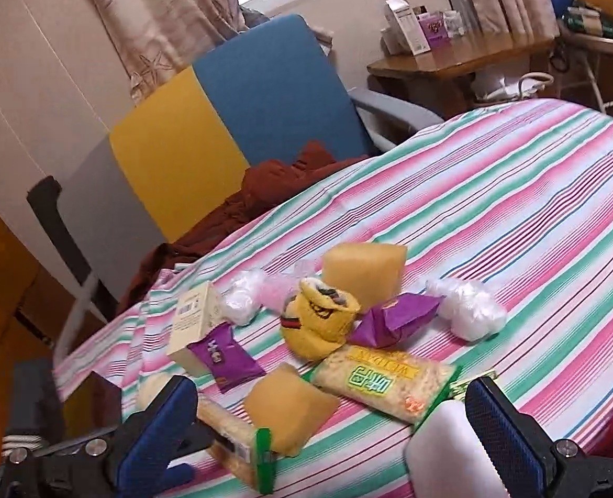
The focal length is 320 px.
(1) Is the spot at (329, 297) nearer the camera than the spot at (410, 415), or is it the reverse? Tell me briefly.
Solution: Closer: the spot at (410, 415)
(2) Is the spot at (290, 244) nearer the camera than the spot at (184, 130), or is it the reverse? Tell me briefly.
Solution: Closer: the spot at (290, 244)
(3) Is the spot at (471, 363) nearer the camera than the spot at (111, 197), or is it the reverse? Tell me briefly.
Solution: Closer: the spot at (471, 363)
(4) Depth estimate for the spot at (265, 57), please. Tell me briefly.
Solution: Somewhere near 86.8 centimeters.
